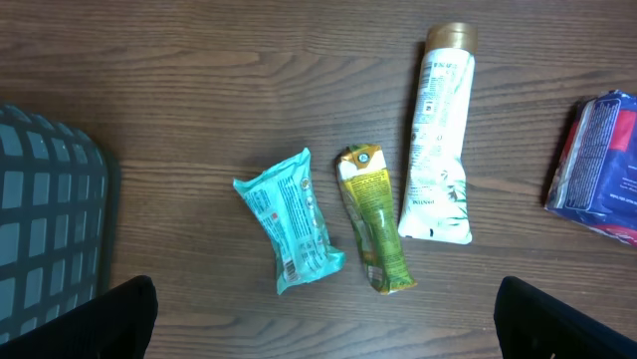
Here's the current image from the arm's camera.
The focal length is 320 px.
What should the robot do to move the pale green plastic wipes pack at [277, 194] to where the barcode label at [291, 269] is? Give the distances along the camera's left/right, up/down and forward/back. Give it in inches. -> Right by 0.5 inches, down by 2.9 inches and forward by 0.1 inches
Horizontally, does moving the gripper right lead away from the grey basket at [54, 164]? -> Yes
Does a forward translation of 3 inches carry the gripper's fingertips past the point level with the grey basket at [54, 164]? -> No
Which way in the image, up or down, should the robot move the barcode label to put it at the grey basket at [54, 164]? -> Up
